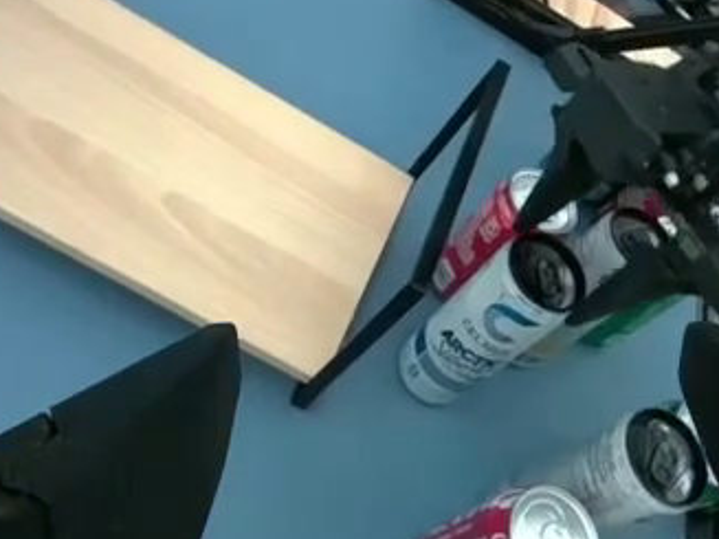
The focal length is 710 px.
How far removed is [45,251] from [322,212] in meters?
0.187

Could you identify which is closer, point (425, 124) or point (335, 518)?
point (335, 518)

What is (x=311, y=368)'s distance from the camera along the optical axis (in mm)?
458

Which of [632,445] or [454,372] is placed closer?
[632,445]

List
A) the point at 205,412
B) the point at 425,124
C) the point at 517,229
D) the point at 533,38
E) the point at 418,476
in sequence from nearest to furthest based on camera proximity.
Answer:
the point at 205,412, the point at 517,229, the point at 418,476, the point at 425,124, the point at 533,38

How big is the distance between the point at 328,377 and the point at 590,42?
0.581m

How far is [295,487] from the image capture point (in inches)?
18.30

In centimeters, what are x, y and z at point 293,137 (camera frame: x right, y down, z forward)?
(-5.0, -10.2, 54.6)

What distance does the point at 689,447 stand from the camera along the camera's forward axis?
403mm

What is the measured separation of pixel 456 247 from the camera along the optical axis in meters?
0.557

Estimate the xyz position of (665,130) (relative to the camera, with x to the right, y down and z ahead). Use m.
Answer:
(0.136, -0.062, 0.307)

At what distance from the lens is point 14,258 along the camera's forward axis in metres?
0.467

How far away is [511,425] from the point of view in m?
0.552

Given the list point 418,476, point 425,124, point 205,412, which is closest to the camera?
point 205,412

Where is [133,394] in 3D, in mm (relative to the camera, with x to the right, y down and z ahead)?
(-25, 14, 81)

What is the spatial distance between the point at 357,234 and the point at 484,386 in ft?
0.519

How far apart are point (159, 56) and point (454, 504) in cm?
39.0

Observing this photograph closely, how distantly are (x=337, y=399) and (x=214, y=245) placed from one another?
0.452 feet

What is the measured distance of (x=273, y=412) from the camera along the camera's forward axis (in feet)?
1.590

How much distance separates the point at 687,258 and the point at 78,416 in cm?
32.4

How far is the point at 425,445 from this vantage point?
1.691 feet

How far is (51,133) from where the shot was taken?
465mm

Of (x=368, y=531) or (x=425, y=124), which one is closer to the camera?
(x=368, y=531)
